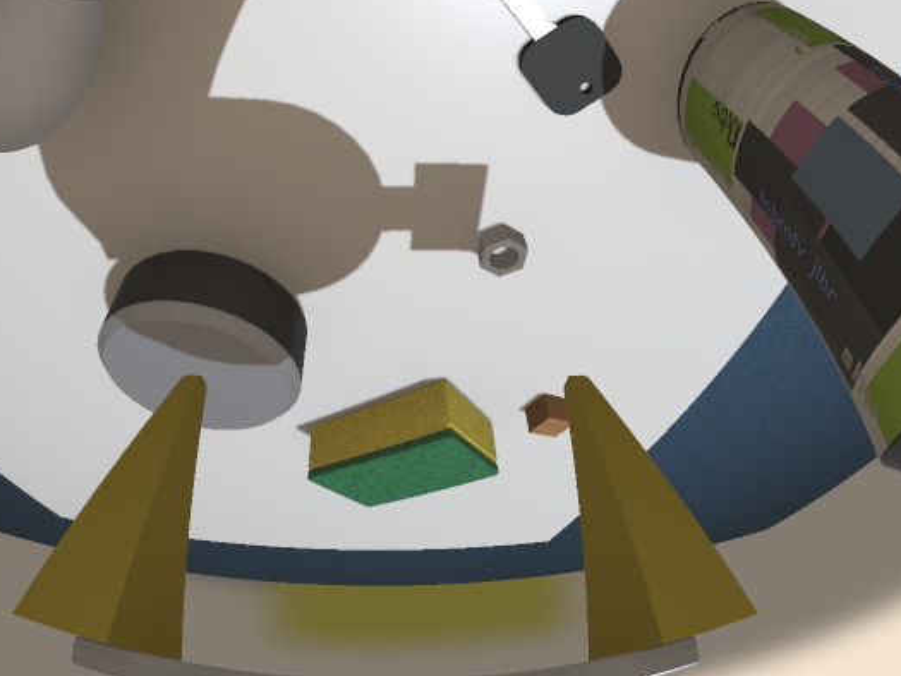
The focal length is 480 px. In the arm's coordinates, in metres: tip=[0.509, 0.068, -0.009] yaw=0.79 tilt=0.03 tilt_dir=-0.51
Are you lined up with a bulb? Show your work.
Bulb: at (30, 30)
Where the gripper would land: (383, 213)
Offset right in the picture ≈ -0.075 m
Offset up in the picture ≈ 0.086 m
Picture right, in the arm's axes = (cos(yaw), sin(yaw)) = (cos(0.79), sin(0.79)) = (0.704, 0.710)
Picture up, in the arm's axes = (-sin(yaw), cos(yaw)) = (-0.710, 0.704)
Move = offset right * picture right + offset up * picture up = -0.075 * (0.704, 0.710) + 0.086 * (-0.710, 0.704) = (-0.114, 0.007) m
Goal = tip + move = (0.509, 0.068) + (-0.114, 0.007) = (0.395, 0.075) m
Length of the move = sqrt((-0.114)^2 + 0.007^2) = 0.114 m
Lined up (within 0.02 m)? 0.114 >= 0.02, so no
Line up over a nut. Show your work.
Nut: at (505, 258)
Where the gripper would land: (383, 213)
Offset right in the picture ≈ 0.044 m
Offset up in the picture ≈ -0.018 m
Picture right, in the arm's axes = (cos(yaw), sin(yaw)) = (cos(0.79), sin(0.79)) = (0.704, 0.710)
Picture up, in the arm's axes = (-sin(yaw), cos(yaw)) = (-0.710, 0.704)
Move = offset right * picture right + offset up * picture up = 0.044 * (0.704, 0.710) + (-0.018) * (-0.710, 0.704) = (0.044, 0.019) m
Goal = tip + move = (0.509, 0.068) + (0.044, 0.019) = (0.553, 0.087) m
Length of the move = sqrt(0.044^2 + 0.019^2) = 0.048 m
Lined up before the move (within 0.02 m)? 0.048 >= 0.02, so no
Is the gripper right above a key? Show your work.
Key: at (553, 45)
Where the gripper would land: (383, 213)
Offset right in the picture ≈ 0.046 m
Offset up in the picture ≈ 0.063 m
Picture right, in the arm's axes = (cos(yaw), sin(yaw)) = (cos(0.79), sin(0.79)) = (0.704, 0.710)
Picture up, in the arm's axes = (-sin(yaw), cos(yaw)) = (-0.710, 0.704)
Move = offset right * picture right + offset up * picture up = 0.046 * (0.704, 0.710) + 0.063 * (-0.710, 0.704) = (-0.012, 0.077) m
Goal = tip + move = (0.509, 0.068) + (-0.012, 0.077) = (0.497, 0.145) m
Length of the move = sqrt((-0.012)^2 + 0.077^2) = 0.078 m
Lined up (within 0.02 m)? 0.078 >= 0.02, so no
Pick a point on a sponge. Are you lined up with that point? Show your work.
Sponge: at (404, 446)
Where the gripper would land: (383, 213)
Offset right in the picture ≈ 0.009 m
Offset up in the picture ≈ -0.113 m
Picture right, in the arm's axes = (cos(yaw), sin(yaw)) = (cos(0.79), sin(0.79)) = (0.704, 0.710)
Picture up, in the arm's axes = (-sin(yaw), cos(yaw)) = (-0.710, 0.704)
Move = offset right * picture right + offset up * picture up = 0.009 * (0.704, 0.710) + (-0.113) * (-0.710, 0.704) = (0.087, -0.073) m
Goal = tip + move = (0.509, 0.068) + (0.087, -0.073) = (0.596, -0.005) m
Length of the move = sqrt(0.087^2 + (-0.073)^2) = 0.114 m
Lined up (within 0.02 m)? 0.114 >= 0.02, so no
